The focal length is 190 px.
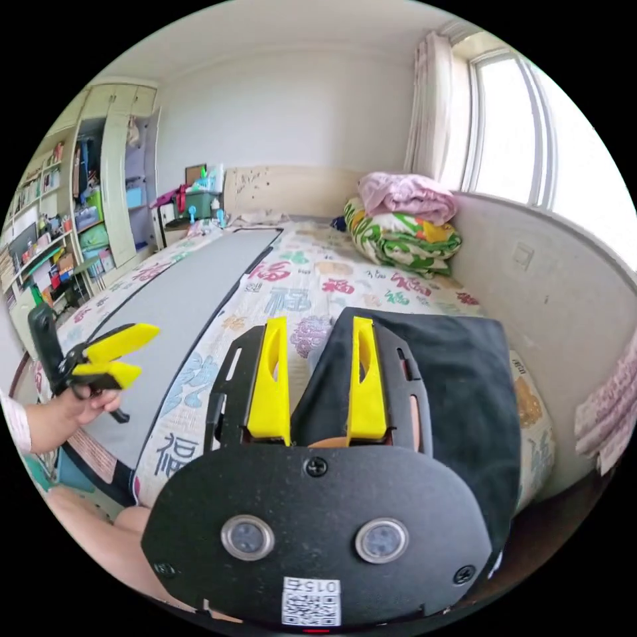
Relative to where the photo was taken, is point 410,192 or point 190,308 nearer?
point 190,308

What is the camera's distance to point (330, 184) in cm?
279.4

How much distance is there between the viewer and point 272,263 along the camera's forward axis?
54.50 inches

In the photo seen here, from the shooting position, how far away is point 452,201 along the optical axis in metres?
1.36

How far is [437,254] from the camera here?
1603 millimetres

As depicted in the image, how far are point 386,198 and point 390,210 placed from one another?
13.2 centimetres

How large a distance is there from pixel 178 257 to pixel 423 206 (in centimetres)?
247.7

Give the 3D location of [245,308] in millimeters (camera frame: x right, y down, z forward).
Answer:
(-344, -87, 889)

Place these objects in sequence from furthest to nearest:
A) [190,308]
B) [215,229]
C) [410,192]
[215,229] > [410,192] > [190,308]

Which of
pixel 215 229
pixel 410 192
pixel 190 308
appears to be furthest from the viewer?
pixel 215 229

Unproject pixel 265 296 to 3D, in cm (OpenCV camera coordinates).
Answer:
(-26.8, -16.2, 99.8)

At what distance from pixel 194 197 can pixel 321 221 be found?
252.4 centimetres

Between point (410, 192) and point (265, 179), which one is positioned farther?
point (265, 179)

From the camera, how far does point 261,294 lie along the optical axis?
1.01 metres

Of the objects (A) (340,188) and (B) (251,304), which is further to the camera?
(A) (340,188)

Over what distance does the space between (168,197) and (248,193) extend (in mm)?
1716

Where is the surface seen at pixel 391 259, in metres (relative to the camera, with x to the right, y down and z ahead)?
(0.754, -0.648, 1.664)

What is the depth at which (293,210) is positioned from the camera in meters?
3.15

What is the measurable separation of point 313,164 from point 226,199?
1.88 meters

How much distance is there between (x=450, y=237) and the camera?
59.74 inches

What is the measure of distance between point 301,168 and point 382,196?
2163mm

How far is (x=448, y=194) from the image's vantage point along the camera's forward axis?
1326 mm

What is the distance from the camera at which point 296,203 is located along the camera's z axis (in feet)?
10.10
